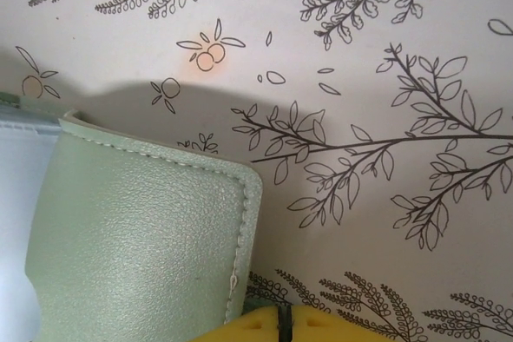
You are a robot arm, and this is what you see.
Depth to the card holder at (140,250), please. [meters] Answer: 0.085
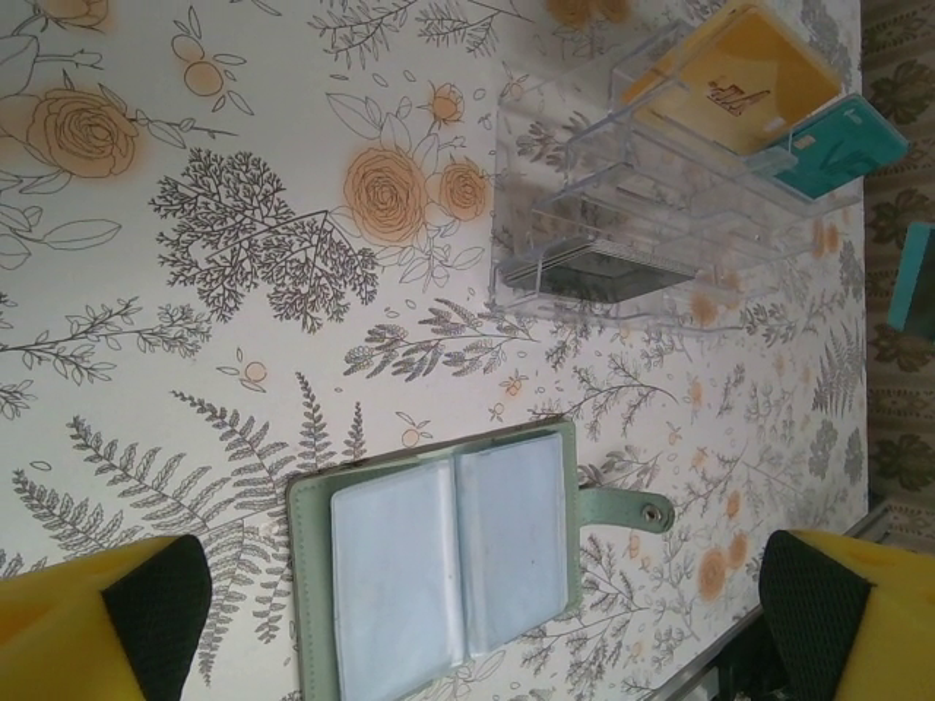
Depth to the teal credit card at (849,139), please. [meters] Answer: 0.285
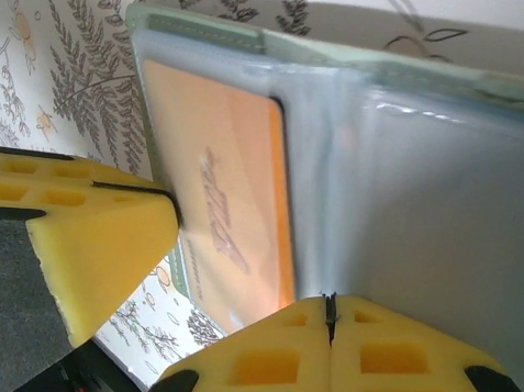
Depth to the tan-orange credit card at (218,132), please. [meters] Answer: 0.100
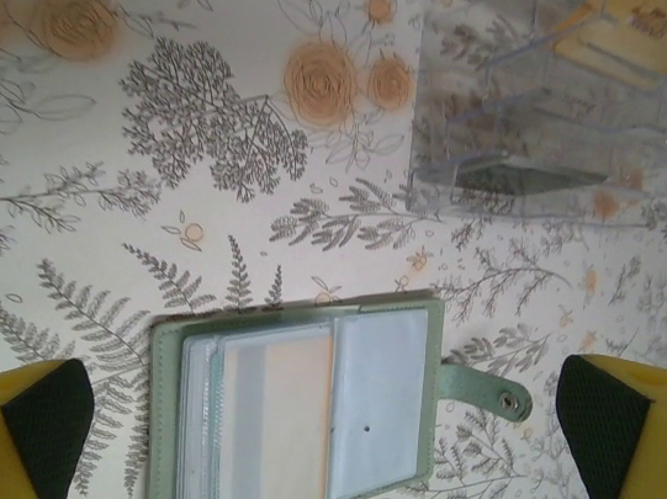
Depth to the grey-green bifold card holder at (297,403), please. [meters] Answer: 0.221
